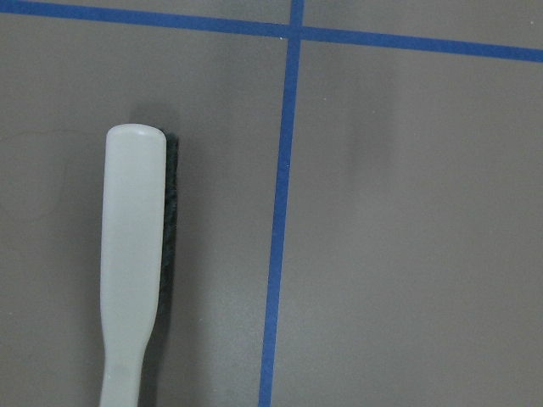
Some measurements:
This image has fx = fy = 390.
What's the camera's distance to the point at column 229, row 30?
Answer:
30.1 cm.
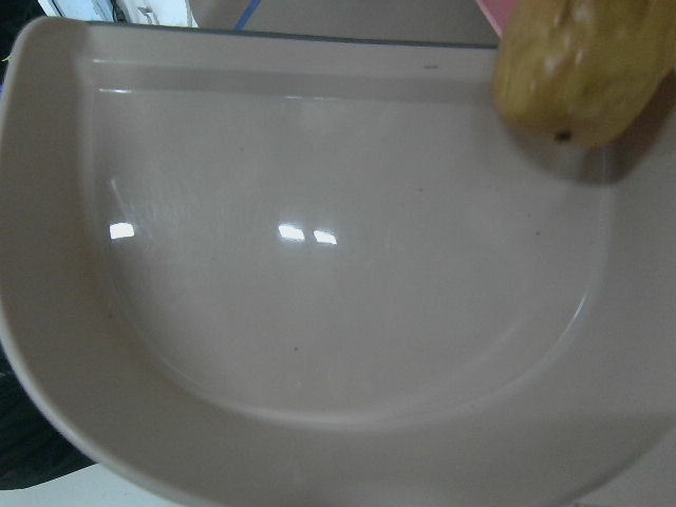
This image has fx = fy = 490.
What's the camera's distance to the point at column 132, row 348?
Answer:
19.4 cm.
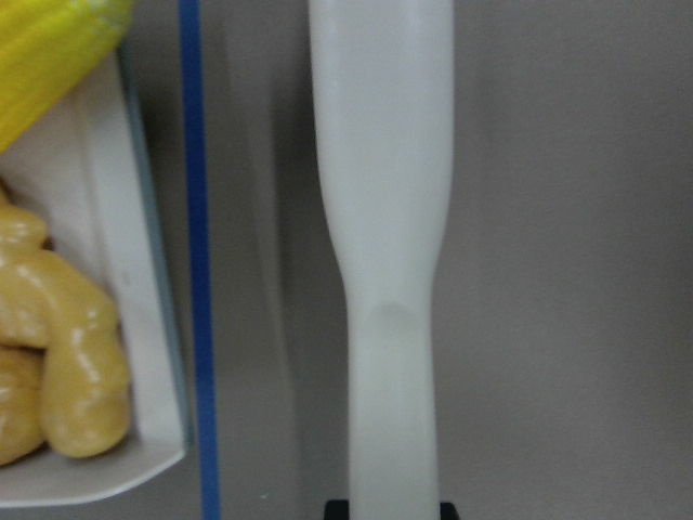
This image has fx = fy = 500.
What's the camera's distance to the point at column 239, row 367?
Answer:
25.5 cm.
